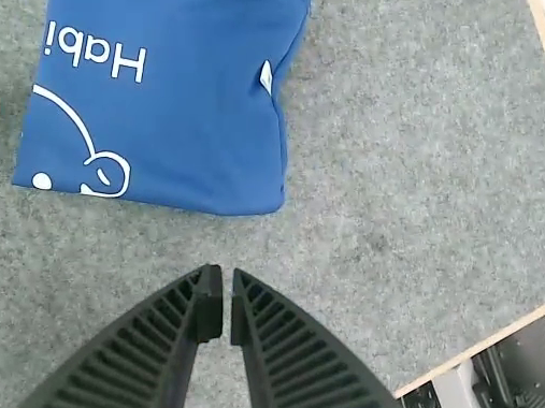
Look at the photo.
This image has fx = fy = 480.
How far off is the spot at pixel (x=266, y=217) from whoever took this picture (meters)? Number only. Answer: 0.319
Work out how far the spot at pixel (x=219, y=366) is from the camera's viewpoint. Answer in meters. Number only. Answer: 0.303
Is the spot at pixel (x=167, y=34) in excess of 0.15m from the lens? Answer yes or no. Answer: yes
